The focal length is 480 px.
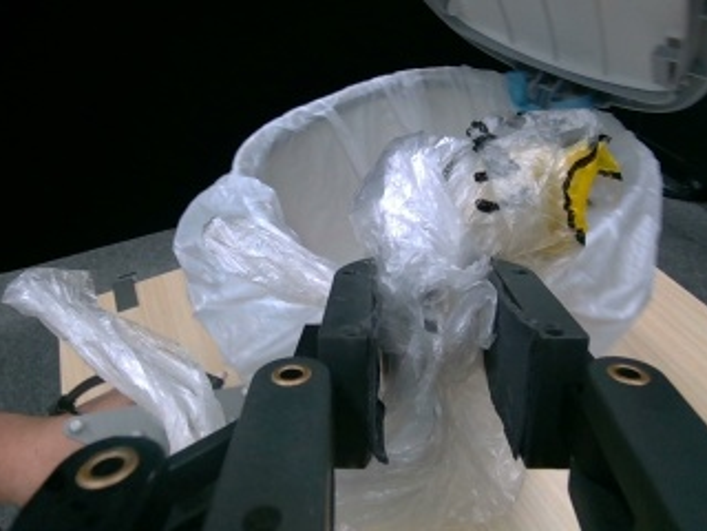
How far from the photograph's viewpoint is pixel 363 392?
0.250ft

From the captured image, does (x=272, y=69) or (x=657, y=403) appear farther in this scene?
(x=272, y=69)

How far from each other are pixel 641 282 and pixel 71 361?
479mm

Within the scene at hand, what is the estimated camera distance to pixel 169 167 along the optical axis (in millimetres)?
1307

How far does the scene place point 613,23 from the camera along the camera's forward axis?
21.6 cm

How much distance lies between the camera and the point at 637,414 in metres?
0.059

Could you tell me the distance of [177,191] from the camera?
4.492 ft

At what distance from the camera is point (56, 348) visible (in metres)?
1.284

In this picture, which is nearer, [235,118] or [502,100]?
[502,100]

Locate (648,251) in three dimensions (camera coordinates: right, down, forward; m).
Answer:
(0.150, -0.007, 0.233)

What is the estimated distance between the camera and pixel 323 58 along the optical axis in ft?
4.046

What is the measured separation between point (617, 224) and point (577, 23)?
0.108 m

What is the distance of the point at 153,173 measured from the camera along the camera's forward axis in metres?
1.306

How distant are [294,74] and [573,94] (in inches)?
42.03

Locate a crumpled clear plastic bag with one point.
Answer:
[473, 189]

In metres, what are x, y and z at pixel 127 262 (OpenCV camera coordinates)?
(-0.654, -0.010, 1.440)

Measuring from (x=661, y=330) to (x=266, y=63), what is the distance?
1.060 meters
